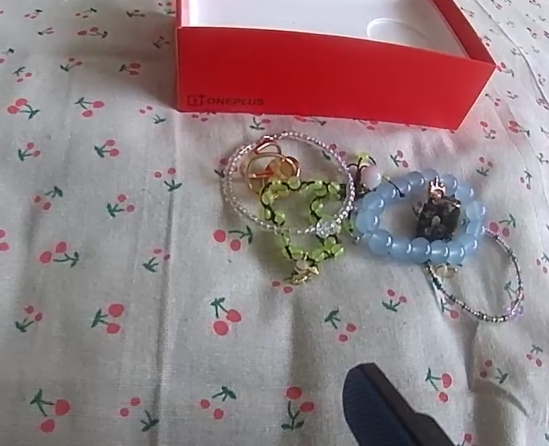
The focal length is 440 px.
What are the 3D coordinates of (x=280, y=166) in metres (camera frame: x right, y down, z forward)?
(0.003, -0.027, 0.211)

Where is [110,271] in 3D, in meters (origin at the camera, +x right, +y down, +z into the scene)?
(-0.067, 0.020, 0.170)

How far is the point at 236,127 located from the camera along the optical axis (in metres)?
0.227

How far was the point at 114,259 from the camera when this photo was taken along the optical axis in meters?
0.173

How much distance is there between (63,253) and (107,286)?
0.083 feet

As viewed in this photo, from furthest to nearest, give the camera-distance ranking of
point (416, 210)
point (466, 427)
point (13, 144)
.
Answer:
point (416, 210) > point (13, 144) > point (466, 427)

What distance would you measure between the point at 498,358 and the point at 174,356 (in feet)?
0.488

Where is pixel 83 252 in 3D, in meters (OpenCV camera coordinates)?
(-0.080, 0.012, 0.171)

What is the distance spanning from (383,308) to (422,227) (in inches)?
2.04

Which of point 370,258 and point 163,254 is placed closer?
point 163,254

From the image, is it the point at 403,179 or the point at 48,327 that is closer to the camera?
the point at 48,327

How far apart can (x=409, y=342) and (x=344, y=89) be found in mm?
131

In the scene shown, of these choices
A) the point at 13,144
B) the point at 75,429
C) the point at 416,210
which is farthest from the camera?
the point at 416,210

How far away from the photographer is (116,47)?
236 mm

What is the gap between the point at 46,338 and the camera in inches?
5.86

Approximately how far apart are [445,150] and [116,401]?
0.715 ft

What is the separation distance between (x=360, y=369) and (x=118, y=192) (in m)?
0.133

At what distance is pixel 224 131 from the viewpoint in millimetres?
223

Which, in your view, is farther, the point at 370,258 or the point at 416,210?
the point at 416,210

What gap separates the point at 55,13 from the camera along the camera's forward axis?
9.79 inches

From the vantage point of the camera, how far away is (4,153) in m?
0.184

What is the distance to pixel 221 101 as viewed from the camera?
0.226 m

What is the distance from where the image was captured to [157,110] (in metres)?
0.220
